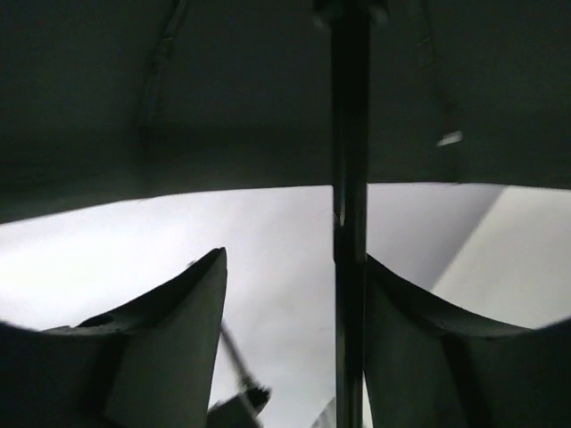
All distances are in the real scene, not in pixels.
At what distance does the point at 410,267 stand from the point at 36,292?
792 mm

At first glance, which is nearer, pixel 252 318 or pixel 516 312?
pixel 516 312

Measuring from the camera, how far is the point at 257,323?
76.4 cm

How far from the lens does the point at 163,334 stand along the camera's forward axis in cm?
7.8

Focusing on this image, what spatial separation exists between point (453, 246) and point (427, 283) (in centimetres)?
10.1

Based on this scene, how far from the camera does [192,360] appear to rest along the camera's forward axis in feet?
0.33

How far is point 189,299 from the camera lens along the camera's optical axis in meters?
0.10

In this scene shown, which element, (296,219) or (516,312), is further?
(296,219)

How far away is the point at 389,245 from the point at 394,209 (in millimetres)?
80

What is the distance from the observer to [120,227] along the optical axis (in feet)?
2.31

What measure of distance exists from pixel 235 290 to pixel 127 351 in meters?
0.70

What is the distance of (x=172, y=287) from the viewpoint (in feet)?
0.34

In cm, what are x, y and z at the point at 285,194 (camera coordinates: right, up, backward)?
(-0.8, 4.5, -73.5)

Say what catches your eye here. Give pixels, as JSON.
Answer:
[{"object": "shaft", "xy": [350, 178]}]

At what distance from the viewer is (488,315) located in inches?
22.36

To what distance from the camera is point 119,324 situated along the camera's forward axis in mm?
78

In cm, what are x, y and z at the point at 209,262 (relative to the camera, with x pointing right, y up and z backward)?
(-2.9, -1.7, -12.5)
